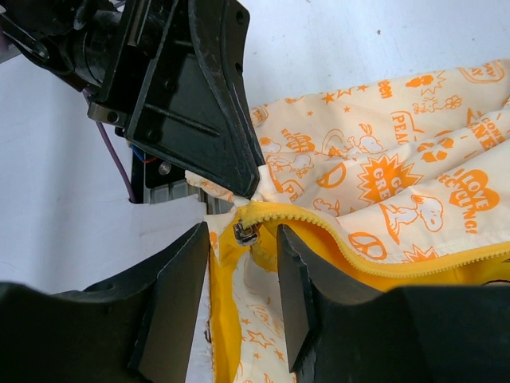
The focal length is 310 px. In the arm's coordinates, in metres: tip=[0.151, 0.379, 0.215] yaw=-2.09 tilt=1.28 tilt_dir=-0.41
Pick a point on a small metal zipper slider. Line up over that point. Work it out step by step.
Small metal zipper slider: pixel (247, 237)
Where the gripper would land: (256, 241)
Offset right in the image: about -0.006 m
Offset up in the image: about 0.002 m
Image right, in the arm's axes = (cos(yaw), sin(yaw)) = (cos(-2.09), sin(-2.09)) = (-0.496, -0.868)
Image up, in the arm's axes = (-sin(yaw), cos(yaw)) = (0.868, -0.496)
Move = offset right * image right + offset up * image up = -0.006 * (-0.496, -0.868) + 0.002 * (0.868, -0.496) = (0.005, 0.004) m
Goal = tip + move = (0.151, 0.379) + (0.005, 0.004) = (0.156, 0.383) m
Length of the move = sqrt(0.005^2 + 0.004^2) = 0.006 m
Lined up before the move (within 0.02 m)? 0.006 < 0.02, so yes
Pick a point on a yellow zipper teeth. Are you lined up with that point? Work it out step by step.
Yellow zipper teeth: pixel (259, 219)
Where the gripper would land: (256, 241)
Offset right in the image: about 0.006 m
Offset up in the image: about 0.008 m
Image right, in the arm's axes = (cos(yaw), sin(yaw)) = (cos(-2.09), sin(-2.09)) = (-0.496, -0.868)
Image up, in the arm's axes = (-sin(yaw), cos(yaw)) = (0.868, -0.496)
Move = offset right * image right + offset up * image up = 0.006 * (-0.496, -0.868) + 0.008 * (0.868, -0.496) = (0.004, -0.009) m
Goal = tip + move = (0.151, 0.379) + (0.004, -0.009) = (0.155, 0.370) m
Length of the move = sqrt(0.004^2 + (-0.009)^2) = 0.010 m
Lined up (within 0.02 m)? 0.010 < 0.02, so yes
